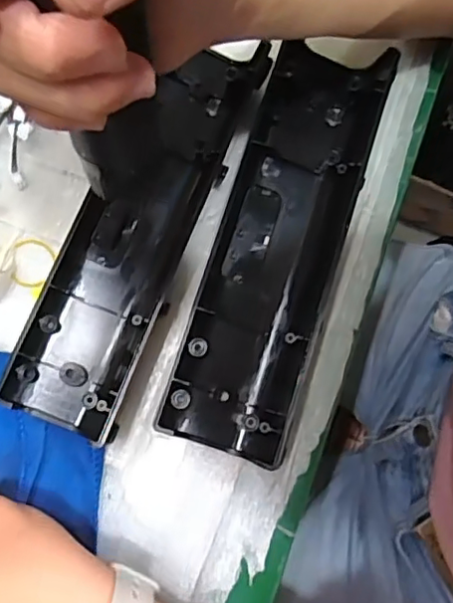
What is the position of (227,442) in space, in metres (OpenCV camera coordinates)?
(0.000, 0.082, 0.341)

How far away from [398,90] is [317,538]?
381 mm

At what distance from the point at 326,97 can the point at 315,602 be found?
16.86 inches

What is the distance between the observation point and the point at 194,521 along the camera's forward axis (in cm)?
32.1

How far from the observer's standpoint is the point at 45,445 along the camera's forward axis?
12.70 inches

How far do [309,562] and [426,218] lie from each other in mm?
745

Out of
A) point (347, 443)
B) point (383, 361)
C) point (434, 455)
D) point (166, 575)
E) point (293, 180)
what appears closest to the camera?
point (166, 575)

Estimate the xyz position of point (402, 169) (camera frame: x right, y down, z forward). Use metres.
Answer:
(0.110, -0.083, 0.368)

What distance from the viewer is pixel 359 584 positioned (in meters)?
0.51

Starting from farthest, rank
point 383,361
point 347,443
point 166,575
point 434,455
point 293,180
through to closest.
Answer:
point 347,443
point 383,361
point 434,455
point 293,180
point 166,575

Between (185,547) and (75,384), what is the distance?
0.11m

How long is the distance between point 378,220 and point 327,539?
308mm

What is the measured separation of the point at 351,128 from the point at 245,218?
9.0cm

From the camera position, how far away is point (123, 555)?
0.31 meters

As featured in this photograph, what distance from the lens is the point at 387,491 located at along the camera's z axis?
18.48 inches

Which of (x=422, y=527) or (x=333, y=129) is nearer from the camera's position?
(x=333, y=129)

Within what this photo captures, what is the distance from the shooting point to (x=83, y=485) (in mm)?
322

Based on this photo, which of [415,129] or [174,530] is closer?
[174,530]

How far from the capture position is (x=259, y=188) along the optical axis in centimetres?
35.3

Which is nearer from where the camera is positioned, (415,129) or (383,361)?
(415,129)

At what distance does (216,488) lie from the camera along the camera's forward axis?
0.33 metres

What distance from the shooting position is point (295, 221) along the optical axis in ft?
1.16

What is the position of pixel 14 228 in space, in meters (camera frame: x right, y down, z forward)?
(-0.130, -0.045, 0.352)
